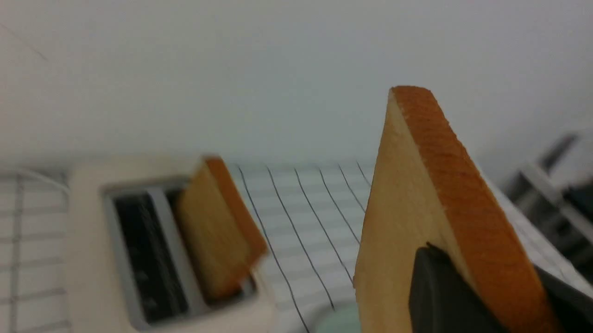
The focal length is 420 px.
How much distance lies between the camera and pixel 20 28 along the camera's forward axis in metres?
0.40

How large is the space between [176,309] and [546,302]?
281 millimetres

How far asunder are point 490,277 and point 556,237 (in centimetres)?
121.4

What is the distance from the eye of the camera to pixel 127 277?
12.54 inches

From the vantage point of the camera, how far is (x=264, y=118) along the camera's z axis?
0.59 metres

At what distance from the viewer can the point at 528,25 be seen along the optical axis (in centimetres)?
62.7

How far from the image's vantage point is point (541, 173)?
1024 mm

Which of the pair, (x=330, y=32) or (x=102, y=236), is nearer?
(x=102, y=236)

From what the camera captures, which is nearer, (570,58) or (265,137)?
(265,137)

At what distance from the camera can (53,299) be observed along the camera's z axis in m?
0.45

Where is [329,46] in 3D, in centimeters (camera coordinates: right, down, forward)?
(3.8, -16.0, 53.3)

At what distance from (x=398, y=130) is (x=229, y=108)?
439mm

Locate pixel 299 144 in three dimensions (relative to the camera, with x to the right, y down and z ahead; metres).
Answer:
(0.000, -0.042, 0.655)

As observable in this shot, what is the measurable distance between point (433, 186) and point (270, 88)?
1.522 ft

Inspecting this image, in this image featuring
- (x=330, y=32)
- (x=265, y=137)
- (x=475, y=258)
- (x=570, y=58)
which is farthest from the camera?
(x=570, y=58)

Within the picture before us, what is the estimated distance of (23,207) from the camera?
0.52 meters

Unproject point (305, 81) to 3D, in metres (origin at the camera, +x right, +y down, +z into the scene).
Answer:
(0.008, -0.122, 0.563)

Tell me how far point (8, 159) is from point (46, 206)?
0.07 metres

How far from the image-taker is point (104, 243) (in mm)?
334

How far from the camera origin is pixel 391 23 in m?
0.54

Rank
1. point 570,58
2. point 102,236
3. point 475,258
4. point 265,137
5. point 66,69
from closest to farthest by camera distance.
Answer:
point 475,258 → point 102,236 → point 66,69 → point 265,137 → point 570,58

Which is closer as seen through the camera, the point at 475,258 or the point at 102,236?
the point at 475,258

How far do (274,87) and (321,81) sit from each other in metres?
0.07
